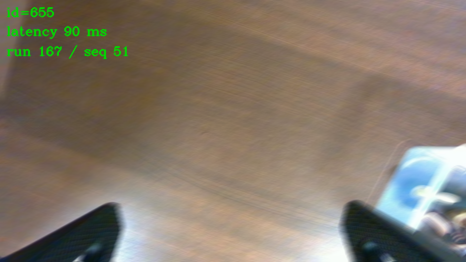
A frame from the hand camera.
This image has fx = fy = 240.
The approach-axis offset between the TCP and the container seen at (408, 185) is 22.1 cm.
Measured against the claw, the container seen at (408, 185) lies right.
